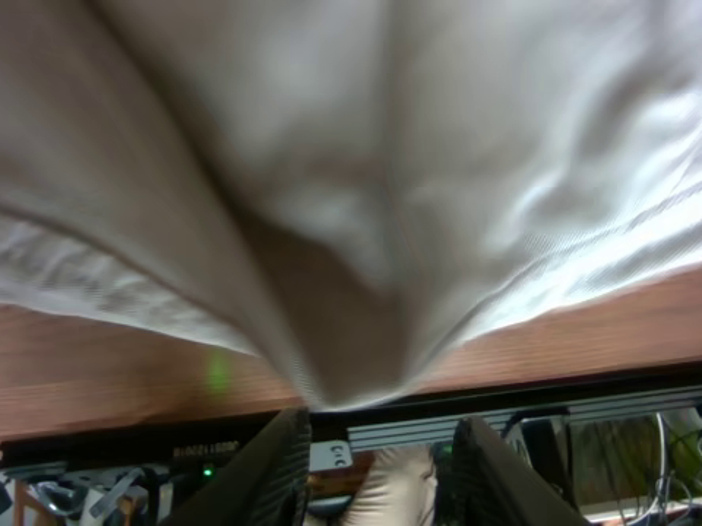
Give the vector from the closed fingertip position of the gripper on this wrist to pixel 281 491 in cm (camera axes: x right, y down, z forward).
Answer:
(-1.7, 0.4, -1.6)

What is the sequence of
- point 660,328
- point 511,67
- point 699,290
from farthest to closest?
1. point 660,328
2. point 699,290
3. point 511,67

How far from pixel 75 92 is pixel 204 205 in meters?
0.056

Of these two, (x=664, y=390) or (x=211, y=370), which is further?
(x=664, y=390)

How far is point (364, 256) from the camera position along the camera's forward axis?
0.715 feet

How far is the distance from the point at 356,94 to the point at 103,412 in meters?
0.298

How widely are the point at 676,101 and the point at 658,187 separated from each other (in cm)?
4.4

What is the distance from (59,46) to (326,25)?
0.072 m

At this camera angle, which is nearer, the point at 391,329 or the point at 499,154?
the point at 499,154

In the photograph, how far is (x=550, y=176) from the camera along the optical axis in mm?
181

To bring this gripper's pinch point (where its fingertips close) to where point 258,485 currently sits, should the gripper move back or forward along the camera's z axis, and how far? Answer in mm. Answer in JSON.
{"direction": "back", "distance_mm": 31}

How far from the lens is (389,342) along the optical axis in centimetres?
27.4

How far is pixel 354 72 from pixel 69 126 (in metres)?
0.090

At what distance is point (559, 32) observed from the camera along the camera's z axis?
137 millimetres

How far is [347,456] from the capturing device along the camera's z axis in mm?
365

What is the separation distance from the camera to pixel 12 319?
0.238 metres

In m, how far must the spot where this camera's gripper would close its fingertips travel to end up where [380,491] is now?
0.946

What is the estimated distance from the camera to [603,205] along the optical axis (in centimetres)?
19.4

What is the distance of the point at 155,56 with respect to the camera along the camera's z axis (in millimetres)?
137

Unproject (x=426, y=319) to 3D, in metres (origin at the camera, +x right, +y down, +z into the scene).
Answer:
(0.042, 0.031, 0.261)

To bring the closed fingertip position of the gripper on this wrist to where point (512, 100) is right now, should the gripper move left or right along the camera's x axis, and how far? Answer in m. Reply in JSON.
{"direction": "right", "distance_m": 0.048}

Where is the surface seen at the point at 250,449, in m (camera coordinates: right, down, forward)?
(-0.015, 0.029, 0.075)

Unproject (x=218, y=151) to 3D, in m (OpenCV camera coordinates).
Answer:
(-0.045, -0.038, 0.165)

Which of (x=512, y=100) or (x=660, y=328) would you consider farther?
(x=660, y=328)

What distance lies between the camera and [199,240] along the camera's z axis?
0.647 ft

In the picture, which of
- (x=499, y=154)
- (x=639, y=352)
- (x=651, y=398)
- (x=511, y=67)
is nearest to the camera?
(x=511, y=67)

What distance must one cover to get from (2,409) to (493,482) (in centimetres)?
35.7
